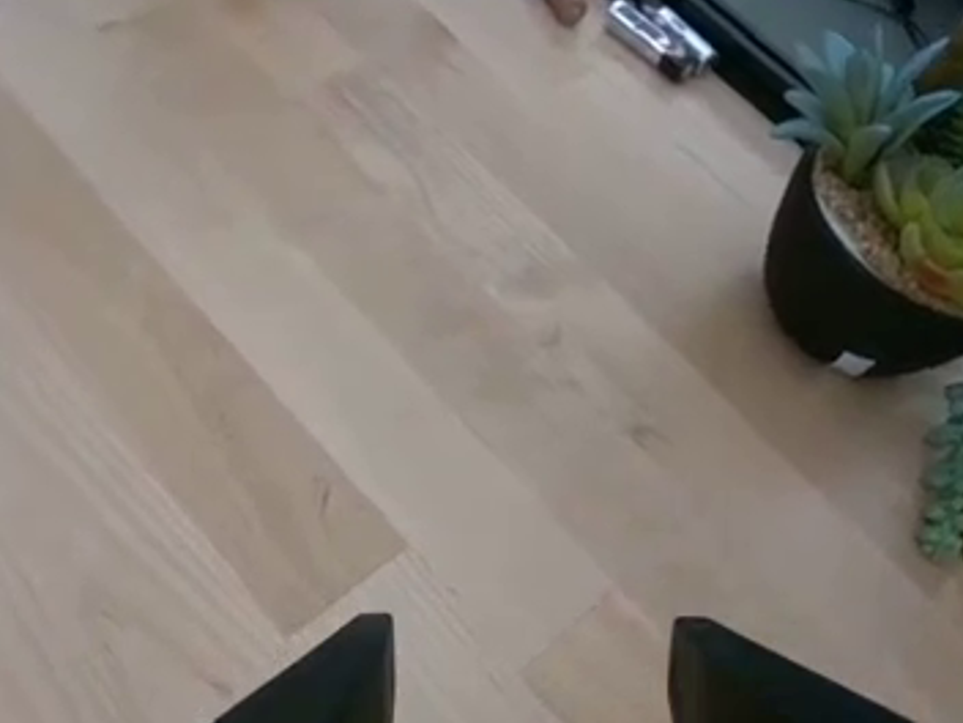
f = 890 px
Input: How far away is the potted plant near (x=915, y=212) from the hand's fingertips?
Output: around 25.9 cm
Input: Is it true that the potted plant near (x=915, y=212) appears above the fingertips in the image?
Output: yes
